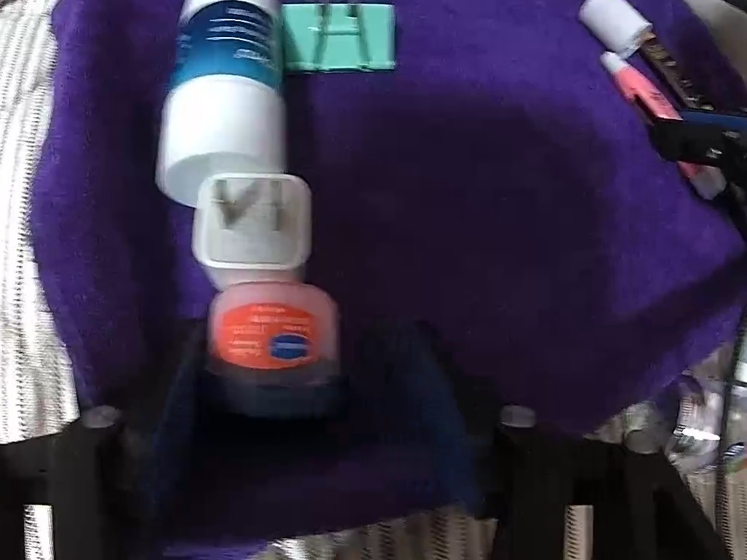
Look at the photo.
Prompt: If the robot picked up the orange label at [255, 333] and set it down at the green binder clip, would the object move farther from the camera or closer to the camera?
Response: Farther

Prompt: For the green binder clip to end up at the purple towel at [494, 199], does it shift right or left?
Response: Right

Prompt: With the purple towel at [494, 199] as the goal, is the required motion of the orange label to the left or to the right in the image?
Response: Right

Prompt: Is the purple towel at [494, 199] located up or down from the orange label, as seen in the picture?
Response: Up

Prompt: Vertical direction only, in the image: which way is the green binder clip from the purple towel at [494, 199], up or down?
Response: Up

